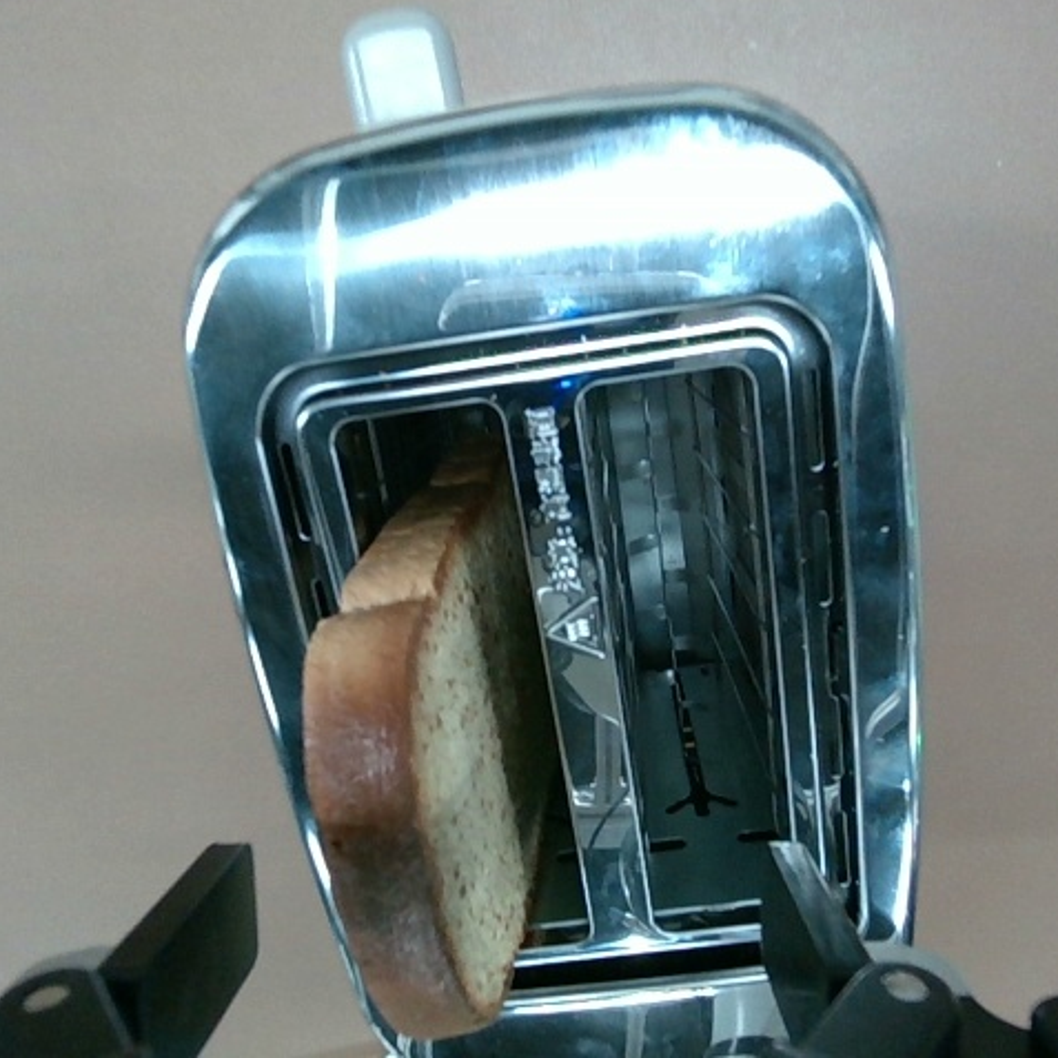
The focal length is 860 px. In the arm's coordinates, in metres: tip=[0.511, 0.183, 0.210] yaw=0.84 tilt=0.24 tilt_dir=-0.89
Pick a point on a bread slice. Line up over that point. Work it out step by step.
Bread slice: at (433, 784)
Spot straight below the gripper: (535, 691)
Gap right in the picture ≈ -0.014 m
Gap up in the picture ≈ 0.017 m, after correcting for the viewing angle (in raw pixels, the point is below the landing spot)
Picture right, in the arm's axes = (cos(yaw), sin(yaw)) = (cos(0.84), sin(0.84)) = (0.667, 0.745)
Picture up, in the arm's axes = (-sin(yaw), cos(yaw)) = (-0.745, 0.667)
Move = gap right × picture right + gap up × picture up = -0.014 × (0.667, 0.745) + 0.017 × (-0.745, 0.667) = (-0.022, 0.001) m
Target = tip + move = (0.511, 0.183) + (-0.022, 0.001) = (0.489, 0.184) m
Distance to move = √((-0.022)² + 0.001²) = 0.022 m
Lined up before the move (within 0.02 m)? 0.022 ≥ 0.02, so no
